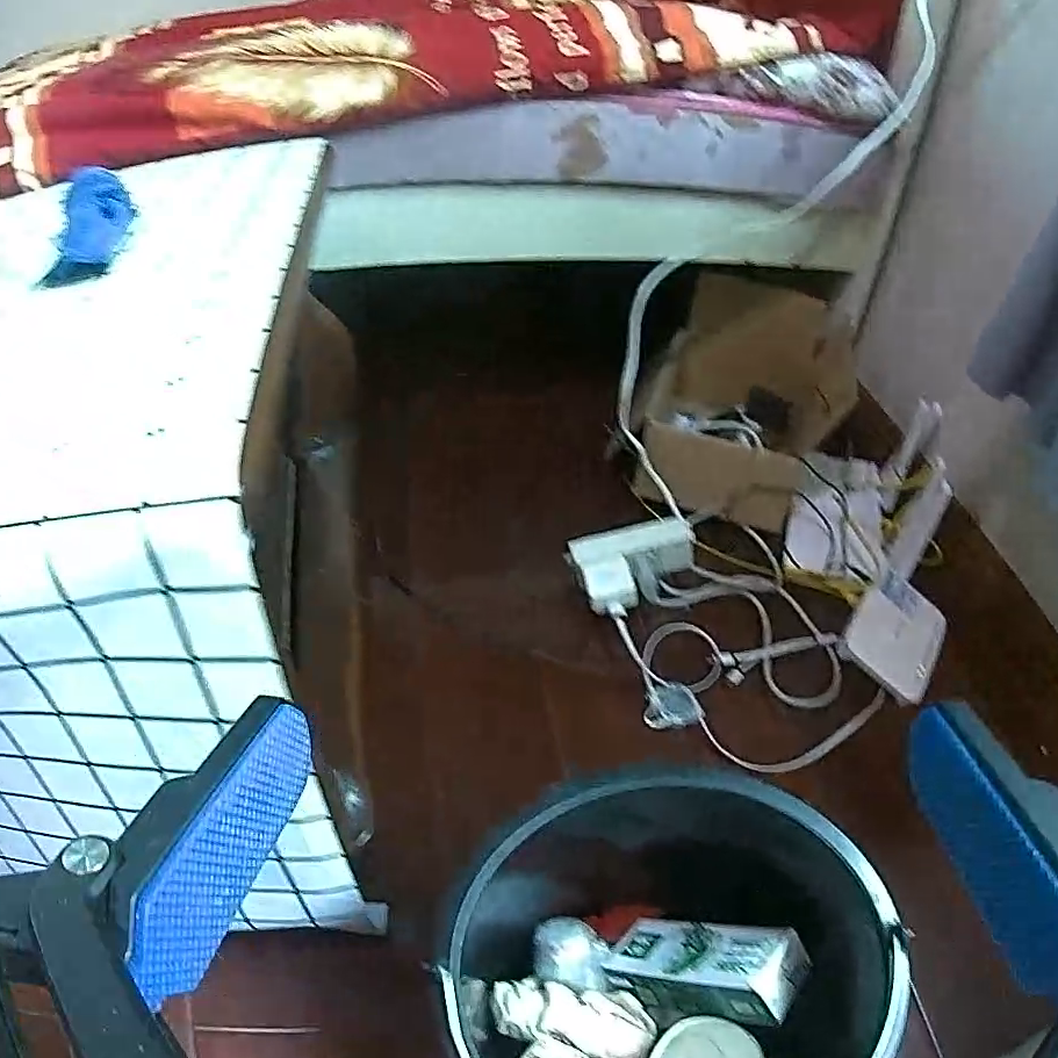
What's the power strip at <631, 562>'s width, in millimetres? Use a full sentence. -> The physical width of the power strip at <631, 562> comes out to 86mm.
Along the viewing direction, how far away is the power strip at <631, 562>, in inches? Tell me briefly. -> The power strip at <631, 562> sits 30.1in from the camera.
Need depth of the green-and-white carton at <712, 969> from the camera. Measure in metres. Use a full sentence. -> From the lens, the green-and-white carton at <712, 969> is about 0.358m away.
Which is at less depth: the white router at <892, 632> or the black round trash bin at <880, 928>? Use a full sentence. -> Of the two, the white router at <892, 632> and the black round trash bin at <880, 928>, the one nearest the camera is the black round trash bin.
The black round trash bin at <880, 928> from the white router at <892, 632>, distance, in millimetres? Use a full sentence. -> The real-world distance between the black round trash bin at <880, 928> and the white router at <892, 632> is approximately 460mm.
